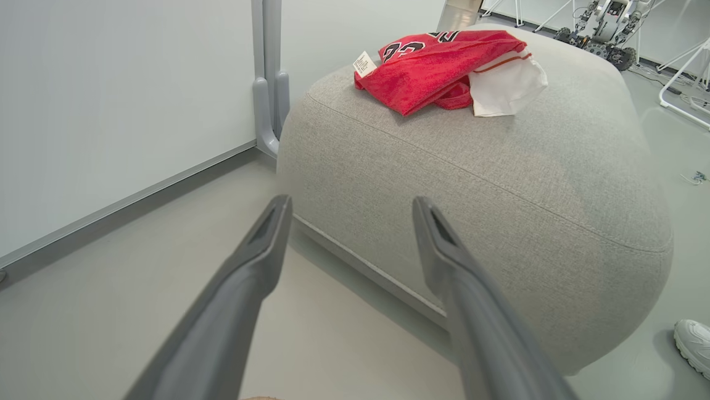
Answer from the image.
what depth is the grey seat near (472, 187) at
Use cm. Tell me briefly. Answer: Around 36.1 cm.
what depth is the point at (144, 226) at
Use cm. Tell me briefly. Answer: Around 59.9 cm.
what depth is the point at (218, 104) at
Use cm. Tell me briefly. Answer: Around 61.8 cm.
